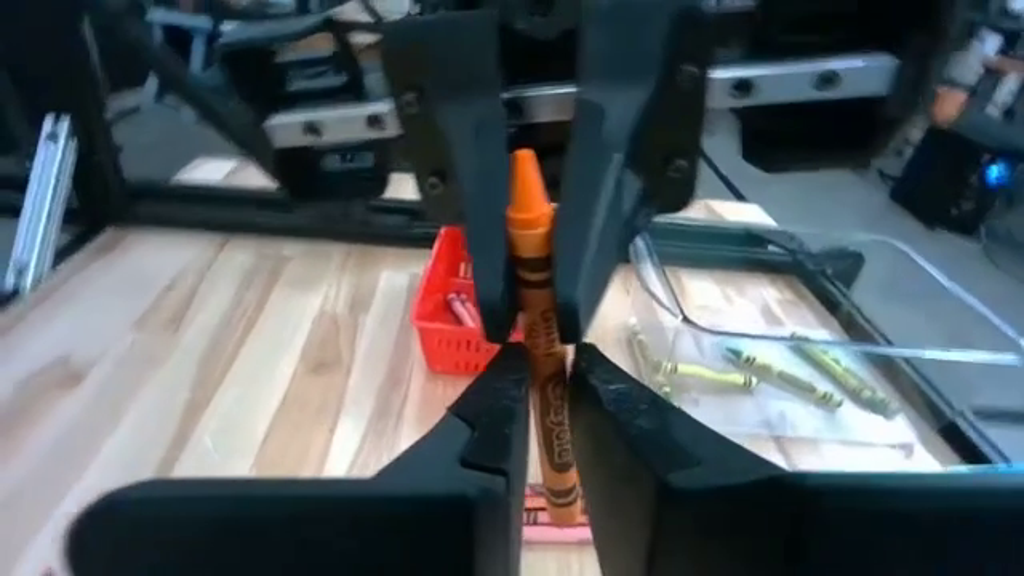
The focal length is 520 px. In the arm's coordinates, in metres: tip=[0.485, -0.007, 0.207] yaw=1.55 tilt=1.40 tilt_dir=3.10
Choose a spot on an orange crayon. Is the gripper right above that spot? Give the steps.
Orange crayon: at (532, 210)
Where the gripper would land: (559, 372)
Offset right in the image ≈ -0.011 m
Offset up in the image ≈ -0.003 m
Image right, in the arm's axes = (cos(yaw), sin(yaw)) = (cos(1.55), sin(1.55)) = (0.021, 1.000)
Image up, in the arm's axes = (-sin(yaw), cos(yaw)) = (-1.000, 0.021)
Move = offset right × image right + offset up × image up = -0.011 × (0.021, 1.000) + (-0.003) × (-1.000, 0.021) = (0.003, -0.011) m
New position = tip + move = (0.485, -0.007) + (0.003, -0.011) = (0.488, -0.018) m
Length of the move = √(0.003² + (-0.011)²) = 0.011 m
Lined up (within 0.02 m)? 0.011 < 0.02, so yes
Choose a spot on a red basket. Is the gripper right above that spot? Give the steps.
Red basket: at (456, 346)
Where the gripper would land: (559, 372)
Offset right in the image ≈ -0.030 m
Offset up in the image ≈ 0.211 m
Image right, in the arm's axes = (cos(yaw), sin(yaw)) = (cos(1.55), sin(1.55)) = (0.021, 1.000)
Image up, in the arm's axes = (-sin(yaw), cos(yaw)) = (-1.000, 0.021)
Move = offset right × image right + offset up × image up = -0.030 × (0.021, 1.000) + 0.211 × (-1.000, 0.021) = (-0.212, -0.026) m
New position = tip + move = (0.485, -0.007) + (-0.212, -0.026) = (0.273, -0.033) m
Length of the move = √((-0.212)² + (-0.026)²) = 0.214 m
Lined up (within 0.02 m)? 0.214 ≥ 0.02, so no
